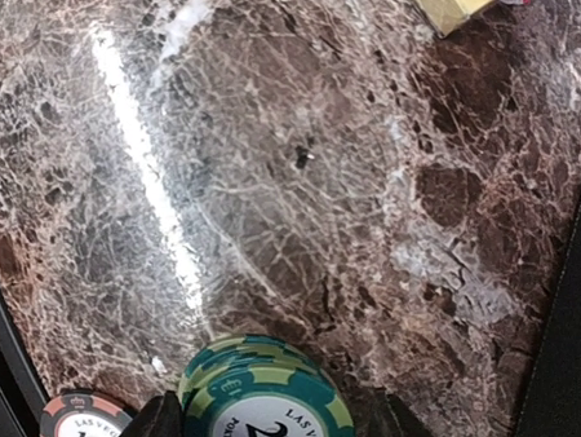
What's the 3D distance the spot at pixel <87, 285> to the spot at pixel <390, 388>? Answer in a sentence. In the real scene, the spot at pixel <87, 285> and the spot at pixel <390, 388> are separated by 8.6 cm, point to point.
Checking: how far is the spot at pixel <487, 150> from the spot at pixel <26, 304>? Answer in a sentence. The spot at pixel <26, 304> lies at a distance from the spot at pixel <487, 150> of about 13.4 cm.
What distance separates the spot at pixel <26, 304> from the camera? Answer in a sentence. Along the camera's viewing axis, the spot at pixel <26, 304> is 11.2 cm out.
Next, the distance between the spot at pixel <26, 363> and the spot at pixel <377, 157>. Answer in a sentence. The distance of the spot at pixel <26, 363> from the spot at pixel <377, 157> is about 11.9 cm.
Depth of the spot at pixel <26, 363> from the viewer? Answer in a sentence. The distance from the camera to the spot at pixel <26, 363> is 11.5 cm.
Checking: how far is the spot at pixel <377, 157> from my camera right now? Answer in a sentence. The camera sees the spot at pixel <377, 157> at a depth of 10.5 cm.
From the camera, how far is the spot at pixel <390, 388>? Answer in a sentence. The depth of the spot at pixel <390, 388> is 11.2 cm.
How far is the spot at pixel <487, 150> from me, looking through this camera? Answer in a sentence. Measured from the camera, the spot at pixel <487, 150> is 10.3 cm away.
